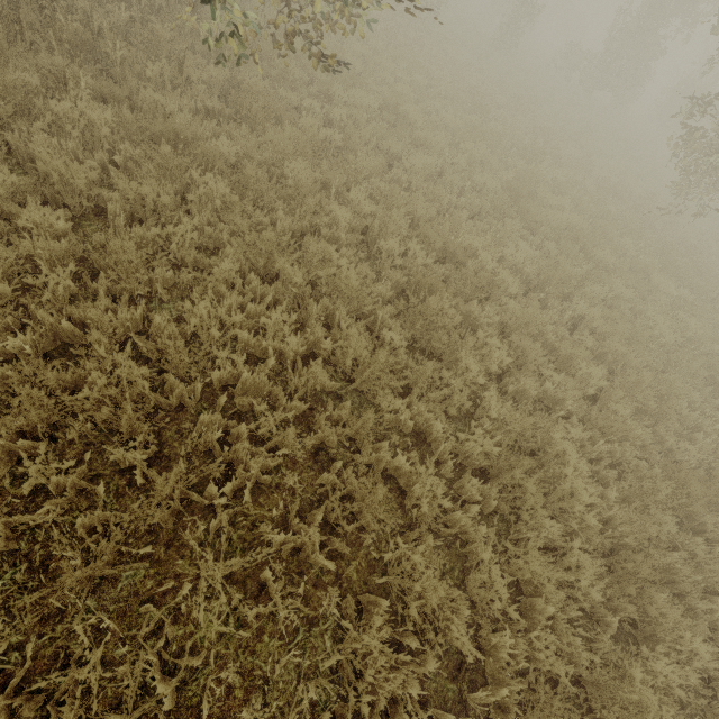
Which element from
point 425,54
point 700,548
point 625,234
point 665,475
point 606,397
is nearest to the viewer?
point 700,548

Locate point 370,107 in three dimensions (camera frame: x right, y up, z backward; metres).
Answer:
(0.25, 5.96, -8.50)

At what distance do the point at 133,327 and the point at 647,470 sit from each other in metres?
7.14

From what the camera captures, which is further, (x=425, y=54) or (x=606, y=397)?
(x=425, y=54)

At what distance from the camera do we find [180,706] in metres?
2.39

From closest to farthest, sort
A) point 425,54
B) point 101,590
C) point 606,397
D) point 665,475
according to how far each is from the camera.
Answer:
point 101,590 → point 665,475 → point 606,397 → point 425,54

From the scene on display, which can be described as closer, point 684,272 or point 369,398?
point 369,398

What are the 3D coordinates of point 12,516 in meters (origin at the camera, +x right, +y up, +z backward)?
(-2.49, -1.12, -2.58)

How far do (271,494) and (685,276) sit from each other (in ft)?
40.5

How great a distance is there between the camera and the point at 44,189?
13.1 feet

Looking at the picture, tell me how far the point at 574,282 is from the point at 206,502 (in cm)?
716

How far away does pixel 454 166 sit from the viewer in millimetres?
8609

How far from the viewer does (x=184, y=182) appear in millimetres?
4773

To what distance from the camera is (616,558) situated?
13.3ft

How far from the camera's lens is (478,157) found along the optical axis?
9078 millimetres

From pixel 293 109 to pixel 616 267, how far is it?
318 inches

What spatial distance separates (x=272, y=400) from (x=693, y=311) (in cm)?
1051

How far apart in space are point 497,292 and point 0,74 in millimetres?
7610

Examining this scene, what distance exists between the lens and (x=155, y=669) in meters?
2.33

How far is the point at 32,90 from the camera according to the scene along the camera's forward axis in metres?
4.84

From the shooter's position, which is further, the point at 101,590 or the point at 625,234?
the point at 625,234

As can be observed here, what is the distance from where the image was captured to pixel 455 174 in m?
7.82
